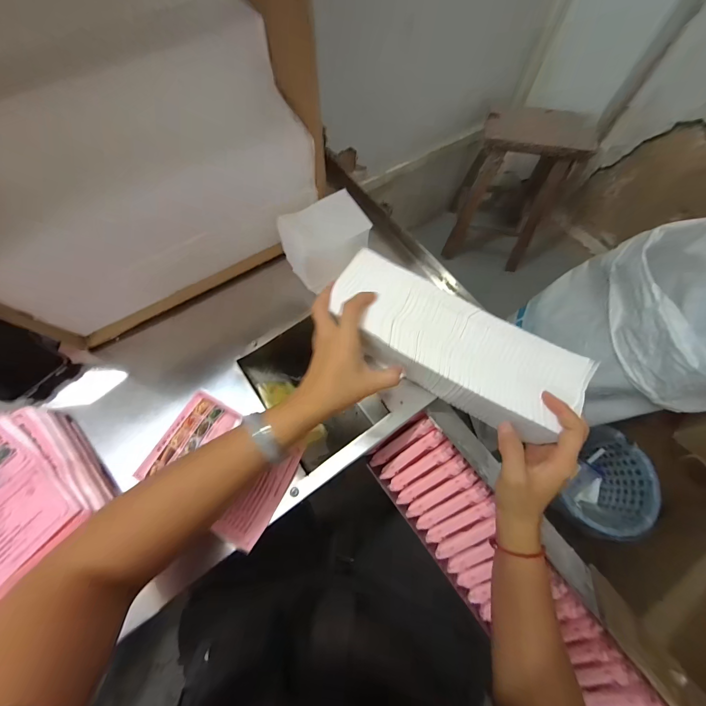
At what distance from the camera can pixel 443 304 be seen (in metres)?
0.352

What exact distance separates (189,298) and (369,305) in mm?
274

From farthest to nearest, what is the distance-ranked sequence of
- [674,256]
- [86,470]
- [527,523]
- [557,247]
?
[557,247]
[674,256]
[86,470]
[527,523]

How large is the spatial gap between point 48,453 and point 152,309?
201 millimetres

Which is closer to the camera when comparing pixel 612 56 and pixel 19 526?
pixel 19 526

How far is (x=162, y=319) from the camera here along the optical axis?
43.8 cm

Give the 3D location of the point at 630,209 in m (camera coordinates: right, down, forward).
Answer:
(1.067, -0.552, 1.175)

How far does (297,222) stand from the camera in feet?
1.282

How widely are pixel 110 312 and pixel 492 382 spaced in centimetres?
49.2

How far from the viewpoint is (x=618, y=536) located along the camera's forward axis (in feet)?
2.394

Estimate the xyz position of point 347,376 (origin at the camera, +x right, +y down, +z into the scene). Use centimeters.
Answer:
(-0.6, 2.4, 31.5)

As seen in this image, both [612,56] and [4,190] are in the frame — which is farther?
[612,56]

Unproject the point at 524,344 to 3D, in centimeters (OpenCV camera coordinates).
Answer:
(19.2, -1.0, 34.1)

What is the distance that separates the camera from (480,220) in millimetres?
1338

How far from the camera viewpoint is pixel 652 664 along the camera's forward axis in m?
0.318

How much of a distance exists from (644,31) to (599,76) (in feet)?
0.406

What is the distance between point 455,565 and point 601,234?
150.9cm

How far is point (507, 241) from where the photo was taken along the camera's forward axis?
4.786ft

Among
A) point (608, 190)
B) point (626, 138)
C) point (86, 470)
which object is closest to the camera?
point (86, 470)

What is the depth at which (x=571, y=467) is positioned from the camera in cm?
28.8

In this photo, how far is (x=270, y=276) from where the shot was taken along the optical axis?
1.525 ft

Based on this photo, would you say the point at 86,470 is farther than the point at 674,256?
No

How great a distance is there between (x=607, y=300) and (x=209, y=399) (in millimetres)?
768
